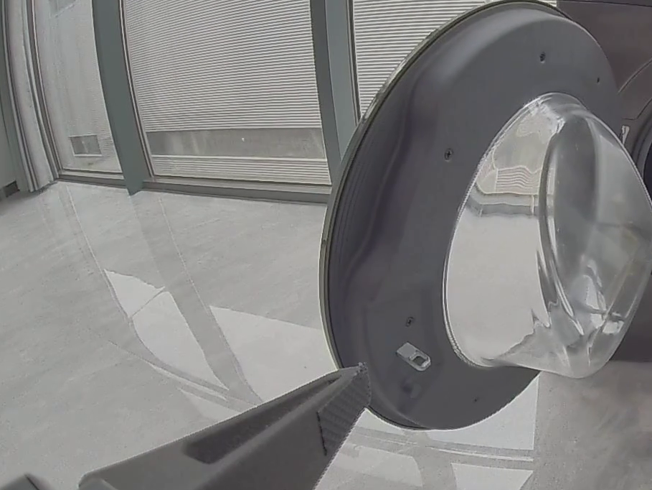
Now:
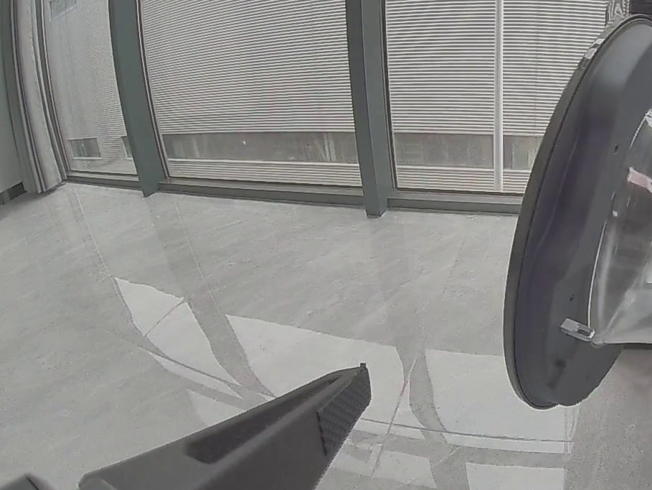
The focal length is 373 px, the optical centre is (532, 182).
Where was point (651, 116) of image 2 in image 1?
[530, 111]
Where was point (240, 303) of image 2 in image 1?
[213, 297]
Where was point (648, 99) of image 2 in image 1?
[519, 94]
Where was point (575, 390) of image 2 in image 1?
[458, 412]
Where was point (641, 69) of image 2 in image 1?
[491, 59]
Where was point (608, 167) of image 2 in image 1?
[430, 173]
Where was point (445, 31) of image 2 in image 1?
[413, 27]
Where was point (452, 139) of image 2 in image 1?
hidden
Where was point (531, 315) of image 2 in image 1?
[349, 333]
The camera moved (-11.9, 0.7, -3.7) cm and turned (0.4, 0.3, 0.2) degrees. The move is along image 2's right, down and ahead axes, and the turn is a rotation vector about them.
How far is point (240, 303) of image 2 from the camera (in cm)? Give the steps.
Match in image 1: (213, 297)
Lens distortion: too large to triangulate
Estimated depth ~ 86.9 cm
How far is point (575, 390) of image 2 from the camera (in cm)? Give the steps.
Match in image 1: (458, 412)
Lens distortion: too large to triangulate
Estimated depth ~ 34.6 cm
